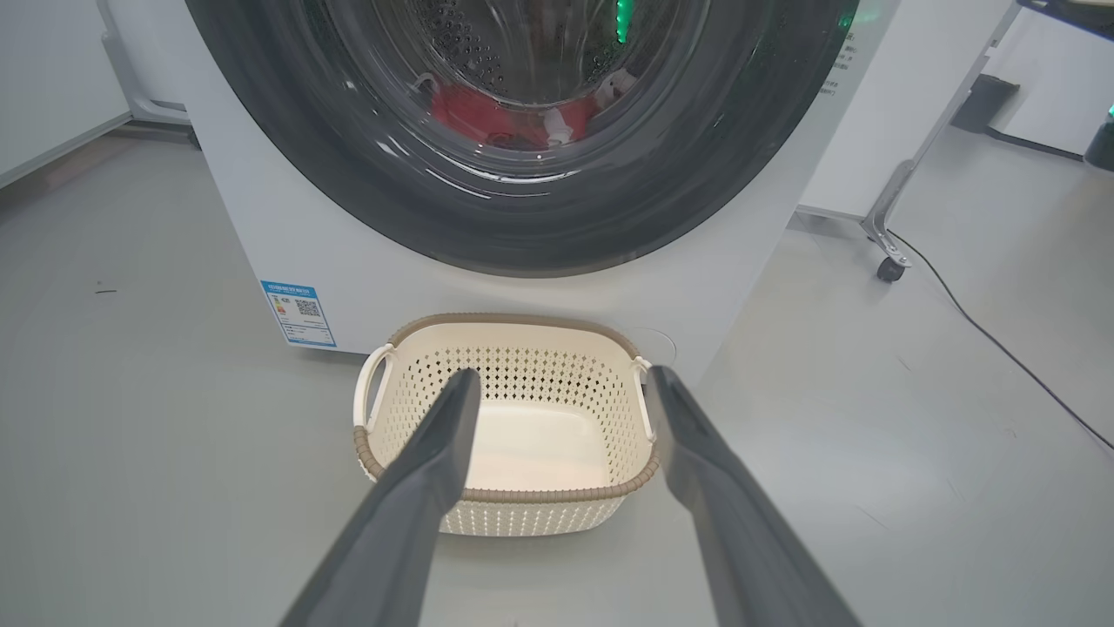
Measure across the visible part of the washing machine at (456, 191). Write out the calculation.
Real size ~ 55.8 cm
Endpoints: (220, 191), (801, 191)
Size in the image = 801 - 220 = 581 px
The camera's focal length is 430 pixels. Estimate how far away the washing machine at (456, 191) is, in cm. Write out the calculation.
Depth = focal length * real size / size in the image = 430 * 55.8 / 581 = 41.3 cm
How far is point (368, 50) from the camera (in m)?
0.340
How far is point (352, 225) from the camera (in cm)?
42.8
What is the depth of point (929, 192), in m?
1.494
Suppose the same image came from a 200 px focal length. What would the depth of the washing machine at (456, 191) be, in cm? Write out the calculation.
Depth = focal length * real size / size in the image = 200 * 55.8 / 581 = 19.2 cm
